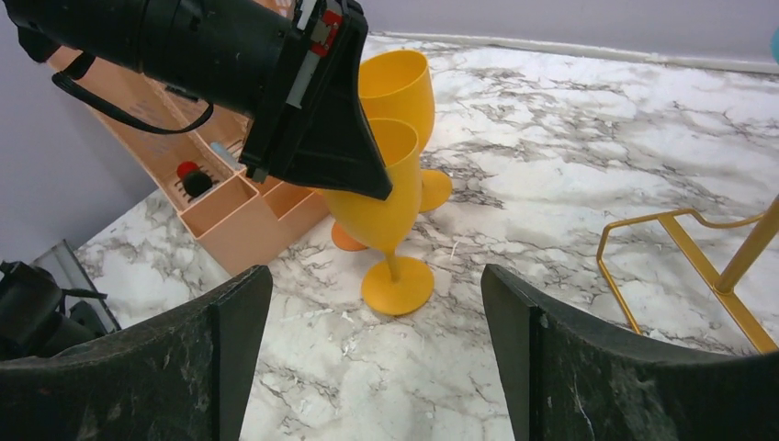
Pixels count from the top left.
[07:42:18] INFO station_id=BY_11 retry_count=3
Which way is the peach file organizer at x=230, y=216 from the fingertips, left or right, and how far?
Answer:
Left 6.7in
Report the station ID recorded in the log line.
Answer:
The station ID is BY_11.
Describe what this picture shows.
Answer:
A black robotic gripper reaches in beside yellow-orange goblets on a white and grey marbled surface, with a peach compartmented box on the left and a gold wire frame on the right.
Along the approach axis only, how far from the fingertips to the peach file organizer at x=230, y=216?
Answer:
Roughly 7.9in
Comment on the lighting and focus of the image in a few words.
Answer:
Evenly lit and mostly sharp
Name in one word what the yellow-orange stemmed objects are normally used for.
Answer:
Drinking
